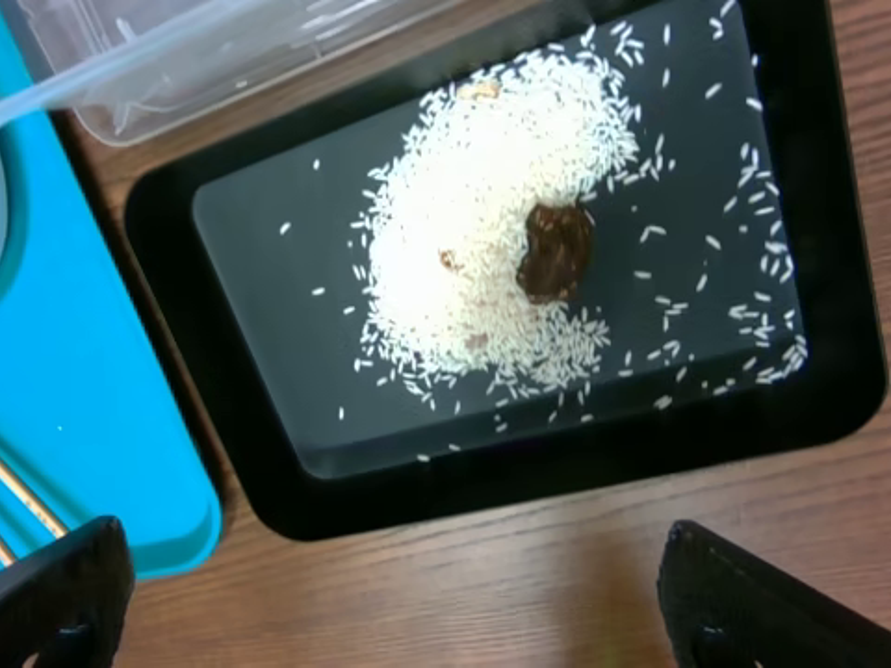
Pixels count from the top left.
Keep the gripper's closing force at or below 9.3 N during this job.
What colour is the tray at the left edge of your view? Bright blue
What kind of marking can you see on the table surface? It has a brown wood grain with streaky lines running across it.
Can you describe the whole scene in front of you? A black tray sits on a wooden table, holding a pile of white, rice-like grains with a dark brown lump beside it and loose grains scattered around. A blue tray with thin wooden sticks is on the left, and a clear plastic container is at the top left. Two dark gripper fingers show at the bottom corners.
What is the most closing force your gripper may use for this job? 9.3 N
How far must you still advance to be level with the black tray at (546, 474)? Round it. 0.16 m.
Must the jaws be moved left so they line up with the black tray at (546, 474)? No.
